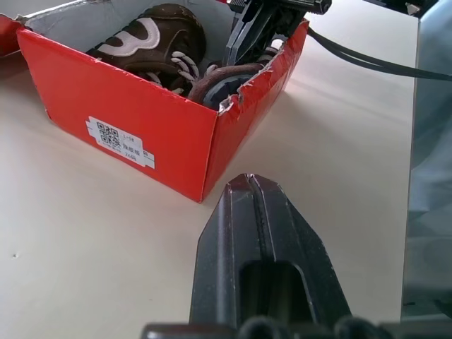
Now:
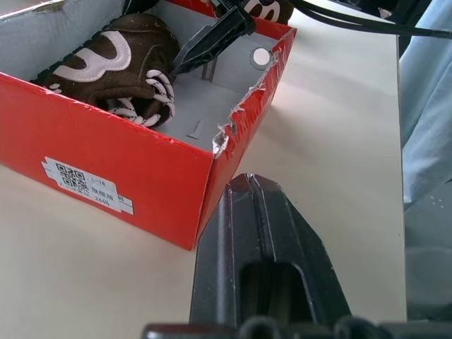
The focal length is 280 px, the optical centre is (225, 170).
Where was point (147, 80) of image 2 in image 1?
[172, 59]
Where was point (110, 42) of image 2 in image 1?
[143, 26]
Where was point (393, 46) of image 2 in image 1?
[416, 44]
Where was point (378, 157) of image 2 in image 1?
[386, 142]
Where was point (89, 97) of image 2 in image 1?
[124, 68]
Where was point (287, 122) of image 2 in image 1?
[300, 107]
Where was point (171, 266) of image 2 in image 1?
[183, 215]
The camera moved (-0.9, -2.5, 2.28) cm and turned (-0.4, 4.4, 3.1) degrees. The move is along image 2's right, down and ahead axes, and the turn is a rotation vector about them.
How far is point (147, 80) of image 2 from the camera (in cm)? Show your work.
Match in image 1: (172, 59)
Lens distortion: small
Corrected for the turn = (172, 59) rotated by (0.4, -4.4, -3.1) degrees = (143, 58)
Disparity in y = 58 - 80 = -22 px
Pixels from centre = 58 - 170 = -112 px
Depth = (focal length * move down - pixels from centre * move ahead) / disparity = (280 * (-2.5) - (-112) * 2.28) / (-22) = (-700 - (-255.36)) / (-22) = -444.64 / (-22) = 20.2 cm
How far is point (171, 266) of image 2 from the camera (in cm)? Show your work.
Match in image 1: (183, 215)
Lens distortion: small
Corrected for the turn = (183, 215) rotated by (0.4, -4.4, -3.1) degrees = (163, 216)
Disparity in y = 216 - 266 = -50 px
Pixels from centre = 216 - 170 = 46 px
Depth = (focal length * move down - pixels from centre * move ahead) / disparity = (280 * (-2.5) - 46 * 2.28) / (-50) = (-700 - 104.88) / (-50) = -804.88 / (-50) = 16.1 cm
